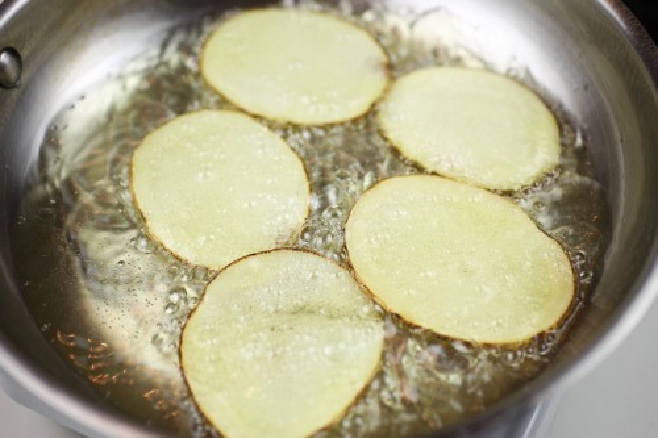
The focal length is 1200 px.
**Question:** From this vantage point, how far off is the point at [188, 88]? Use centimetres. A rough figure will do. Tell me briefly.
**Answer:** The camera is separated from the point at [188, 88] by 42 cm.

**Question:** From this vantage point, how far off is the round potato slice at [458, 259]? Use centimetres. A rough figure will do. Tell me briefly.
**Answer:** The camera is separated from the round potato slice at [458, 259] by 37 cm.

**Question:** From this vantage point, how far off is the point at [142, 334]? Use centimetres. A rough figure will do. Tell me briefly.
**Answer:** The camera is separated from the point at [142, 334] by 36 cm.

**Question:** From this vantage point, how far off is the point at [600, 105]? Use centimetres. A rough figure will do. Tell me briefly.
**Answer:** The camera is separated from the point at [600, 105] by 41 cm.

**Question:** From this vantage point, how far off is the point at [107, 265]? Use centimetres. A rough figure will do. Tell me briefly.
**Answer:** The camera is separated from the point at [107, 265] by 37 cm.

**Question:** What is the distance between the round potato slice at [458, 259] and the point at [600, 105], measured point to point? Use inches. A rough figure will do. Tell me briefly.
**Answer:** Going straight from the round potato slice at [458, 259] to the point at [600, 105] covers 3 in.

